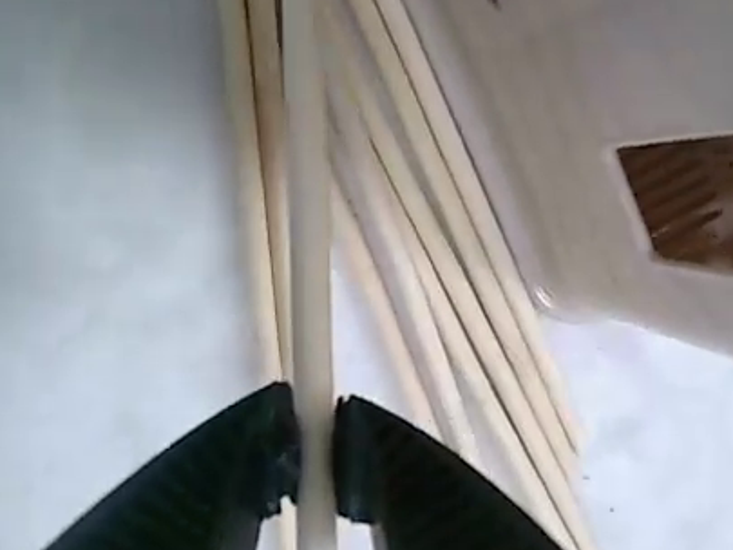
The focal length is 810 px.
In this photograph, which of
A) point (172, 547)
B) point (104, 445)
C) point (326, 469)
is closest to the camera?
point (172, 547)

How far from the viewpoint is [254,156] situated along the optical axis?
184mm

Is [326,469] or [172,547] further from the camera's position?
[326,469]

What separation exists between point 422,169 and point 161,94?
0.061m

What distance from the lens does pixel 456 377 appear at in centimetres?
19.9

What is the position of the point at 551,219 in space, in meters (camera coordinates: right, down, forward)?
(0.040, -0.012, 0.178)

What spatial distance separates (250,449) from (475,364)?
0.299 feet

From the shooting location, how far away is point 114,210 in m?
0.178

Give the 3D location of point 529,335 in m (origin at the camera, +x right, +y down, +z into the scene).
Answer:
(0.040, 0.015, 0.200)

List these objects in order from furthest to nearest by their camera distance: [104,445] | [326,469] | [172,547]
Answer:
[104,445]
[326,469]
[172,547]

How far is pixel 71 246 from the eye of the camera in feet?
0.580

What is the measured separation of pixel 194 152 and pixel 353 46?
4.3 cm

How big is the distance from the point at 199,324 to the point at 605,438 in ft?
0.347

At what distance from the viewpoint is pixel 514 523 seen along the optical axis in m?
0.102

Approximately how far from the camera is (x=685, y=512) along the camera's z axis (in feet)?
0.699

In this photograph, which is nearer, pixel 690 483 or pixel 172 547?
pixel 172 547

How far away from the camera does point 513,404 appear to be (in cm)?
20.1

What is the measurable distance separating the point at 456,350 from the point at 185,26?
96 millimetres

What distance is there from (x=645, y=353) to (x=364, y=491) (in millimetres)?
115

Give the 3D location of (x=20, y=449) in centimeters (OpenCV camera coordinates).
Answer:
(-7.5, 3.8, 17.7)

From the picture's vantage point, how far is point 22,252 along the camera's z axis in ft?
0.573

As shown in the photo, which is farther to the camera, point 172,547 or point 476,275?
point 476,275

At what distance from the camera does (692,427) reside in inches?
8.34
